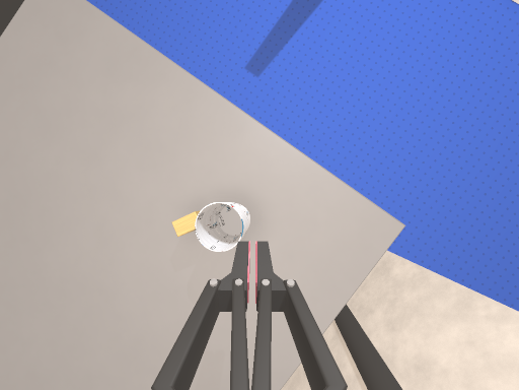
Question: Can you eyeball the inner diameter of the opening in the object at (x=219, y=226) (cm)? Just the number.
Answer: 5.2

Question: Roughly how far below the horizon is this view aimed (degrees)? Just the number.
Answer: 85

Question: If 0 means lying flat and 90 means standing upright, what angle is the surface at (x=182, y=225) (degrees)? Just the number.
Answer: 1

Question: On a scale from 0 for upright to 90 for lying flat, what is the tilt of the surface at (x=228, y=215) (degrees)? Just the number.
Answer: 90

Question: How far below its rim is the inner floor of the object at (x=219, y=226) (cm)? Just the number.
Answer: 8.3

